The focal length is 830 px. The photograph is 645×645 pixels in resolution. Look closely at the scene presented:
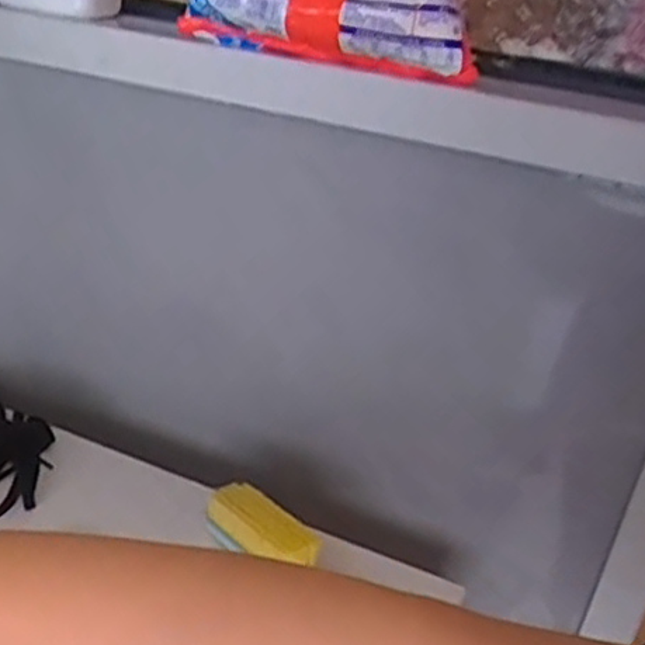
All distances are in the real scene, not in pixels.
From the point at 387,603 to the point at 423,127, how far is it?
1.084 ft

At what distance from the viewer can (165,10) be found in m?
0.649

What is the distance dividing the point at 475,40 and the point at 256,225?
19.4cm

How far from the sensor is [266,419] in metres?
0.675

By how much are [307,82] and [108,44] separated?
0.493 feet

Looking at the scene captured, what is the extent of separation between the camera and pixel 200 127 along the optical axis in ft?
1.925

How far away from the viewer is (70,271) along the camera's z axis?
691 mm

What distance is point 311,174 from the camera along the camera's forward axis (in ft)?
1.868

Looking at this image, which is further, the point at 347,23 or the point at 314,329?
the point at 314,329

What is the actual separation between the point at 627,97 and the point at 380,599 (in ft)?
1.255

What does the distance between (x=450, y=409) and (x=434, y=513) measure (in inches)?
3.65

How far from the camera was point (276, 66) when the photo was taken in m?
0.560

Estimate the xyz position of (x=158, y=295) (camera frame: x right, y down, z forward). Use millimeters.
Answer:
(-134, -21, 671)

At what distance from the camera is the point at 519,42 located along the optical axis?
56.8cm

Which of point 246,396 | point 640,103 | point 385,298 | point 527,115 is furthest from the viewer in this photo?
point 246,396

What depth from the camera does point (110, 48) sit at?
591 mm

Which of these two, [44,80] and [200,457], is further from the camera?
[200,457]

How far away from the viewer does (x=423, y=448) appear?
0.628 meters

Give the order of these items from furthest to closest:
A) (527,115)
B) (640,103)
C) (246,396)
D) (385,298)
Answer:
(246,396) → (385,298) → (640,103) → (527,115)

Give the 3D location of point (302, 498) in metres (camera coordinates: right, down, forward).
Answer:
(-0.017, 0.147, 0.692)

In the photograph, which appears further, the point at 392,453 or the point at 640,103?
the point at 392,453

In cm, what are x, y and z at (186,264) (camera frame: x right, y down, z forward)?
(-10.7, -4.5, 64.9)

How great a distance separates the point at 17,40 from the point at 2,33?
0.045 feet
